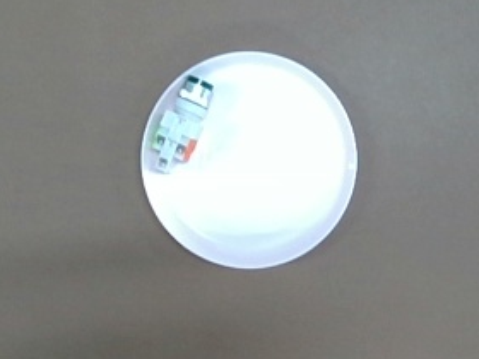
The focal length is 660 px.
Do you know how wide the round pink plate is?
~185 mm
